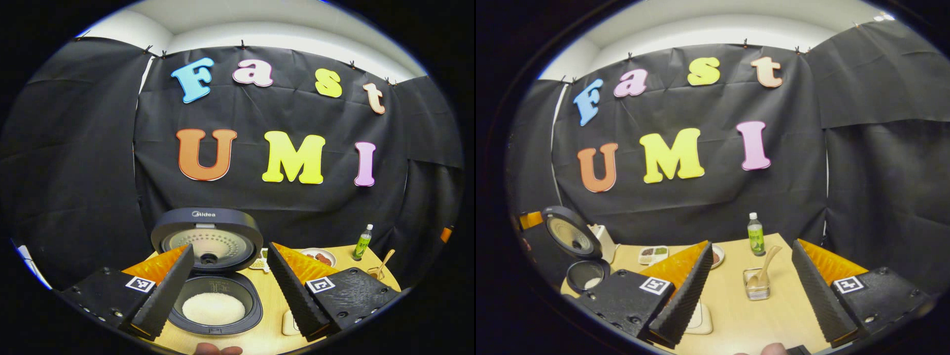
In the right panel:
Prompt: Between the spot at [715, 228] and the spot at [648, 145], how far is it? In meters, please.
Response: 0.671 meters.

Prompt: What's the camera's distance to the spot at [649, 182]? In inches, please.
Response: 35.8 inches.

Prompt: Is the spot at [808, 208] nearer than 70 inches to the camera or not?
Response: Yep.

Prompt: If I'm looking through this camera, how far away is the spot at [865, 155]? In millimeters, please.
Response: 544 millimeters.

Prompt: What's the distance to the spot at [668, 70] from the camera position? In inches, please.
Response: 31.9 inches.

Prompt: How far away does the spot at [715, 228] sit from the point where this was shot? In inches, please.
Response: 36.9 inches.

